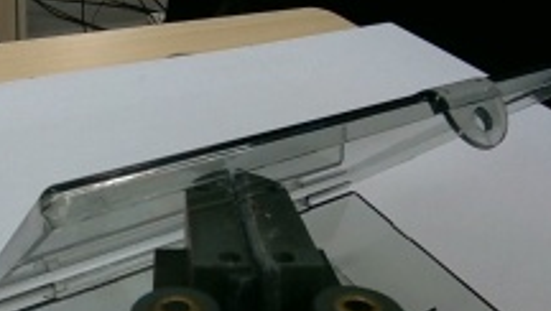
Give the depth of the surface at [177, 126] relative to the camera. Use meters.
0.364 m
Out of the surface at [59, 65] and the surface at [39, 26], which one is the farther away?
the surface at [39, 26]
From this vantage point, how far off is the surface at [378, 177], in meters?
0.376 m
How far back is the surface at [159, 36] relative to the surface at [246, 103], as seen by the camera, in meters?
0.107 m
